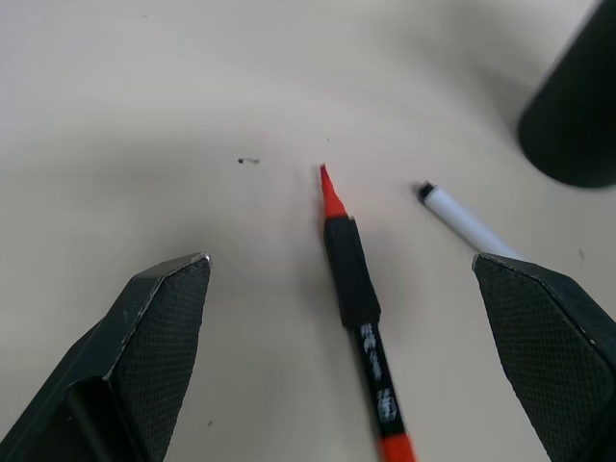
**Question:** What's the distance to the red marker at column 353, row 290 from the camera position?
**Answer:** 13.9 centimetres

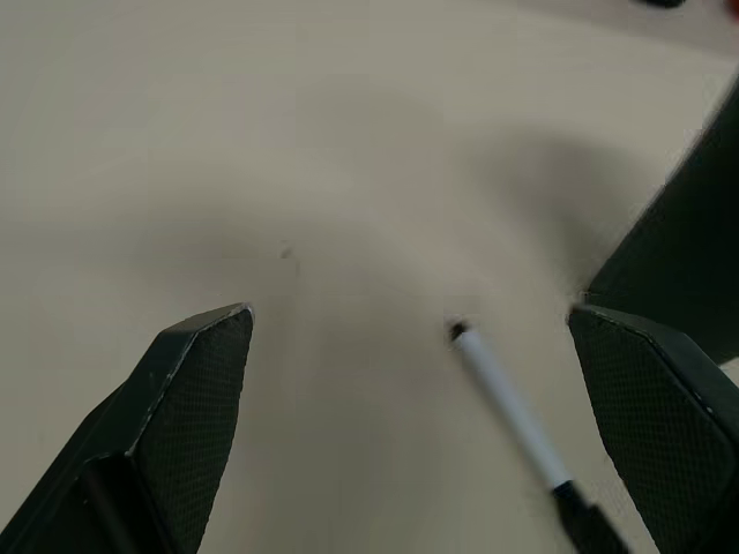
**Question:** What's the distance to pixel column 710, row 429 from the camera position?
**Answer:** 5.9 centimetres

